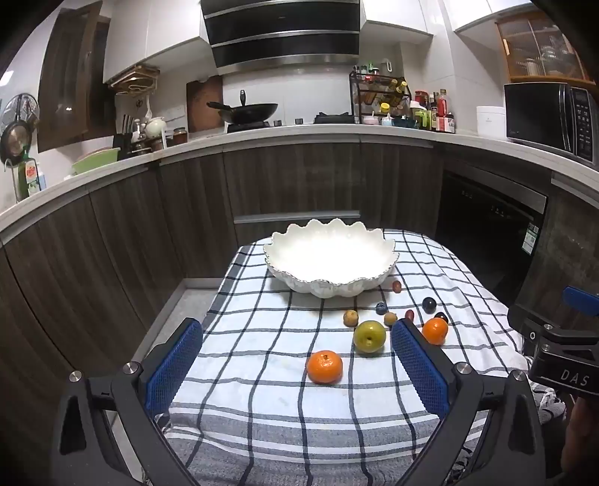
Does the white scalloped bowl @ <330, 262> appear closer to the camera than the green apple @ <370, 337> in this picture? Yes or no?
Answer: no
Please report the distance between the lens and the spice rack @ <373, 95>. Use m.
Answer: 1.044 metres
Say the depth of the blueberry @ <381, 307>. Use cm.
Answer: 37.5 centimetres
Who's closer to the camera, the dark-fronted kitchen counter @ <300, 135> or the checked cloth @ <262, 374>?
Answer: the checked cloth
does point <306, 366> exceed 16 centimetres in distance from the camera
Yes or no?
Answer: yes
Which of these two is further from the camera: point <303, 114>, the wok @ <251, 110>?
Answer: point <303, 114>
